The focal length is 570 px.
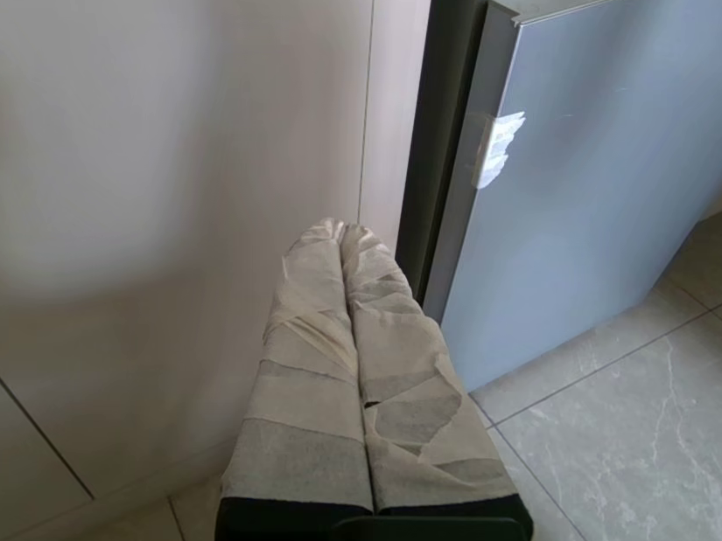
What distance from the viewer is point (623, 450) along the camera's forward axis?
1091 mm

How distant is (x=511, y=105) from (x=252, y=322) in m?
0.39

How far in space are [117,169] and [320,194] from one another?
23.9 cm

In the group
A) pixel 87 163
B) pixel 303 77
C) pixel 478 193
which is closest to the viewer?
pixel 87 163

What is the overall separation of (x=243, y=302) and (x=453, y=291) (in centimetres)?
28.9

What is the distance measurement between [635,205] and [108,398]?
31.50 inches

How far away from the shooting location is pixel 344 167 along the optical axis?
2.042ft

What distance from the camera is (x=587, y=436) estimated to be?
3.630 ft

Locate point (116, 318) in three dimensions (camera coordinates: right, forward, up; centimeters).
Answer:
(-25.1, 55.5, -4.9)

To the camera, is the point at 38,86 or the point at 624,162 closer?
the point at 38,86

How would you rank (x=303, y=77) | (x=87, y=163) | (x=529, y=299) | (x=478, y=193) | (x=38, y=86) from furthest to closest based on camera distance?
(x=529, y=299)
(x=478, y=193)
(x=303, y=77)
(x=87, y=163)
(x=38, y=86)

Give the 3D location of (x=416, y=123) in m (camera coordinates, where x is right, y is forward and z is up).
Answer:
(0.062, 0.683, 0.173)

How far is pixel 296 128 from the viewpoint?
54.1 cm

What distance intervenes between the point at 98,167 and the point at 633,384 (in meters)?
1.10

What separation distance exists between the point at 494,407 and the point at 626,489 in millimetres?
252

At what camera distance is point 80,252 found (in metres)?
0.47

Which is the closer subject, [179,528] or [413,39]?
[413,39]

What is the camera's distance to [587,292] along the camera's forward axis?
1.06 meters

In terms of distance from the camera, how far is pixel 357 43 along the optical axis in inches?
20.50

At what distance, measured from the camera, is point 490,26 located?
54.7cm

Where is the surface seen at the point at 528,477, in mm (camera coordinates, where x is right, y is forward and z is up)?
(290, 1042, -367)

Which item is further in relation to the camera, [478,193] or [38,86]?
[478,193]

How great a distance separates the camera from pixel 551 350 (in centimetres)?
122.0
